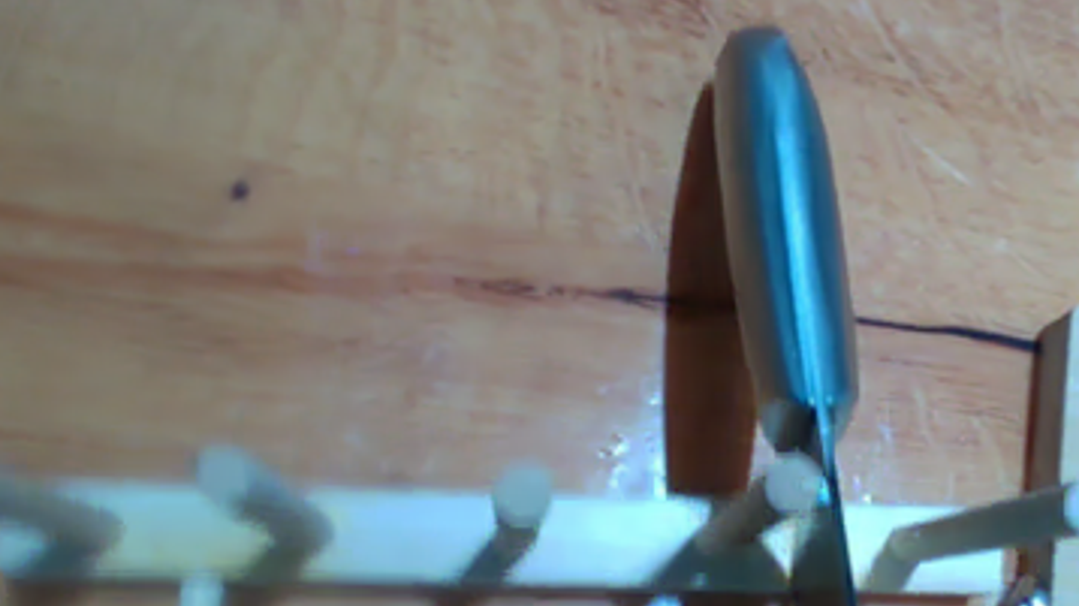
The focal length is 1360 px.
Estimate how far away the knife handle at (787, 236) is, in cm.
23.1
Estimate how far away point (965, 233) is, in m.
0.324
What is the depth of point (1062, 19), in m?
0.334
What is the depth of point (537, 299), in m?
0.314
